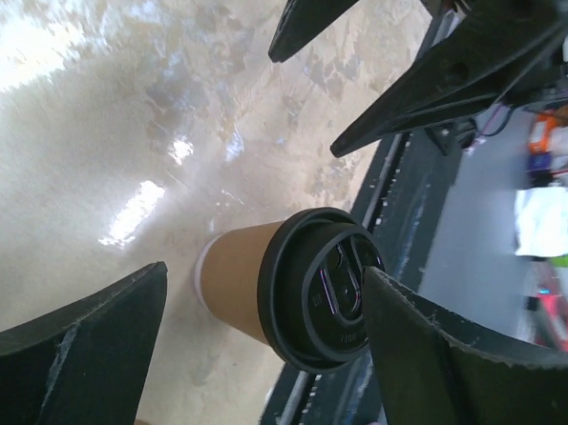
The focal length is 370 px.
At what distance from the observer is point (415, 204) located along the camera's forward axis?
1.479ft

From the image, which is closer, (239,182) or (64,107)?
(64,107)

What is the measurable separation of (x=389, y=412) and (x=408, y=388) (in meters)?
0.02

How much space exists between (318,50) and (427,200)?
235 millimetres

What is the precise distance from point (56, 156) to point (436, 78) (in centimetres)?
18.9

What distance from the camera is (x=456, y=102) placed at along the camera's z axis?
16.8cm

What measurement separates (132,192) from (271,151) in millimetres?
119

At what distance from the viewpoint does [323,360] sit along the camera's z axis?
7.34 inches

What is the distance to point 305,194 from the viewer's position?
0.33 metres

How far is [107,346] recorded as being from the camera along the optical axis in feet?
0.32

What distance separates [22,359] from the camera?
6.5 cm

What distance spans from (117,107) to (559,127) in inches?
35.87

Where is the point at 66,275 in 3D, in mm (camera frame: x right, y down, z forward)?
(-117, 34, 197)

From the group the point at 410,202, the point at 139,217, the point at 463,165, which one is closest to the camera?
the point at 139,217

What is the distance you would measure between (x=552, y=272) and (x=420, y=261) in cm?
55.2

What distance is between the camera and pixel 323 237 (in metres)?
0.18

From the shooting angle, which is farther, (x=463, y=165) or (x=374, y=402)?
(x=463, y=165)

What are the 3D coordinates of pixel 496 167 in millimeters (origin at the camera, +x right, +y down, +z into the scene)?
(376, -80, 654)

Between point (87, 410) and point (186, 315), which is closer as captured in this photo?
point (87, 410)

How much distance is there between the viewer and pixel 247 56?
288 mm

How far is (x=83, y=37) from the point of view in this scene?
0.21 m

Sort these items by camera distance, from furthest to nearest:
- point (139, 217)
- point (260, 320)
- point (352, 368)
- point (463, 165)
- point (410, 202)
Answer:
point (463, 165), point (410, 202), point (352, 368), point (139, 217), point (260, 320)

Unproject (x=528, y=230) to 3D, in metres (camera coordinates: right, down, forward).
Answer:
(0.470, 0.034, 0.709)
